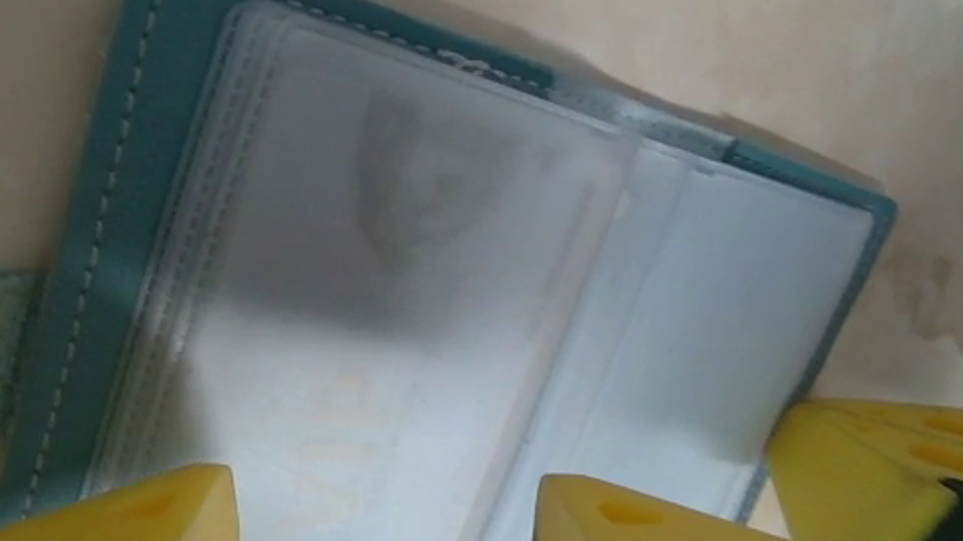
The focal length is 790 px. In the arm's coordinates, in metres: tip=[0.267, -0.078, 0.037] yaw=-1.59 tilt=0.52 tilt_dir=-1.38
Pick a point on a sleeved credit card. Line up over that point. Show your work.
Sleeved credit card: at (395, 276)
Spot straight below the gripper: (318, 424)
Error right in the image ~ 0.012 m
Error up in the image ~ 0.020 m
Image right, in the arm's axes = (cos(yaw), sin(yaw)) = (cos(-1.59), sin(-1.59)) = (-0.019, -1.000)
Image up, in the arm's axes = (-sin(yaw), cos(yaw)) = (1.000, -0.019)
Move = error right * image right + error up * image up = 0.012 * (-0.019, -1.000) + 0.020 * (1.000, -0.019) = (0.020, -0.012) m
New position = tip + move = (0.267, -0.078) + (0.020, -0.012) = (0.287, -0.090) m
Length of the move = sqrt(0.020**2 + (-0.012)**2) = 0.023 m
Lined up already (within 0.02 m)? 0.023 >= 0.02, so no
